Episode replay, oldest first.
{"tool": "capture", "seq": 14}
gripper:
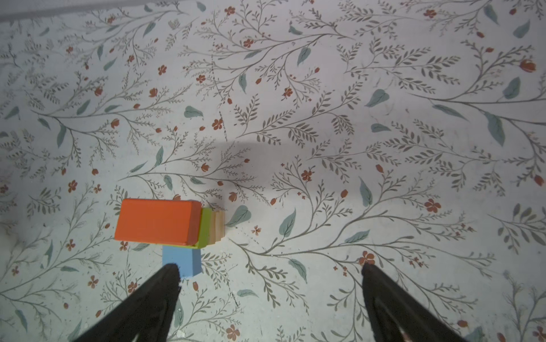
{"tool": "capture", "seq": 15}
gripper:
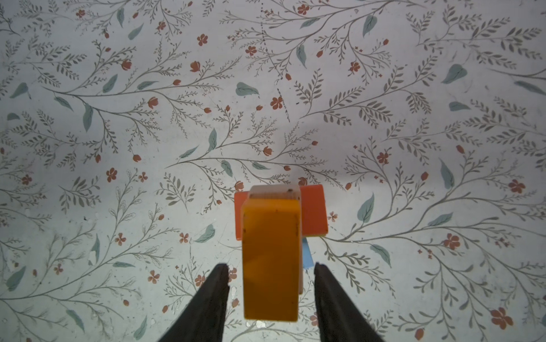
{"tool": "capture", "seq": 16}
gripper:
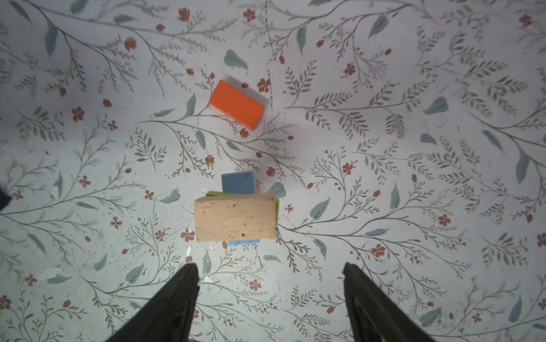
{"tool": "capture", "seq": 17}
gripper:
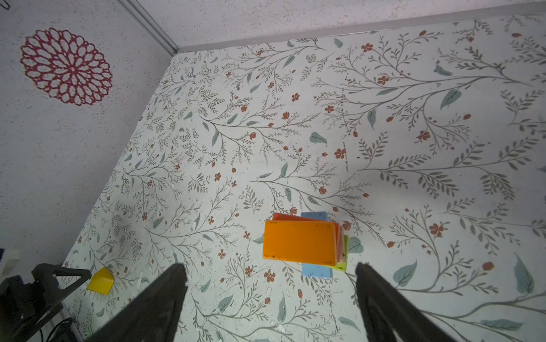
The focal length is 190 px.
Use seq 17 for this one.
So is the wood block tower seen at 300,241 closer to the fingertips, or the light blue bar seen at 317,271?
wood block tower

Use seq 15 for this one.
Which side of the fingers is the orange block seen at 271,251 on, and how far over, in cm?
0.1 right

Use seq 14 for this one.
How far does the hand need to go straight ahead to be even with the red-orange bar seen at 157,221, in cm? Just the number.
4.8

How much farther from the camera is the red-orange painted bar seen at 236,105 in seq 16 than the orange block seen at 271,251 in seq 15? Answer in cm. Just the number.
14.3

